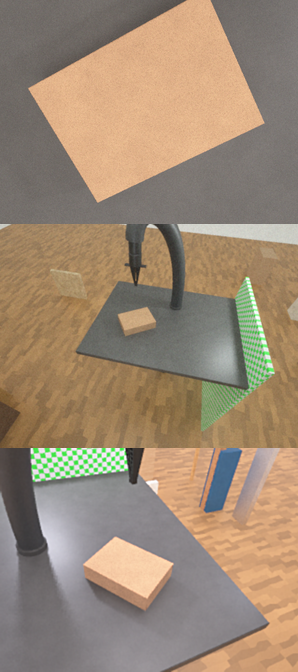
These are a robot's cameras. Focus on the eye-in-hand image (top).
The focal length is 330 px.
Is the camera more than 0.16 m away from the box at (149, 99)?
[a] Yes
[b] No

[a]

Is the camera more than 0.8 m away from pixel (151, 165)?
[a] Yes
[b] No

[b]

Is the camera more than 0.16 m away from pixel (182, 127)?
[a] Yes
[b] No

[a]

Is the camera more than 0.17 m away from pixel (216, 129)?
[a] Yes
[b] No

[a]

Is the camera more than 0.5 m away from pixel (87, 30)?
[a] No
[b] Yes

[a]

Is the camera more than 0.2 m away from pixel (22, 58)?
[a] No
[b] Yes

[b]

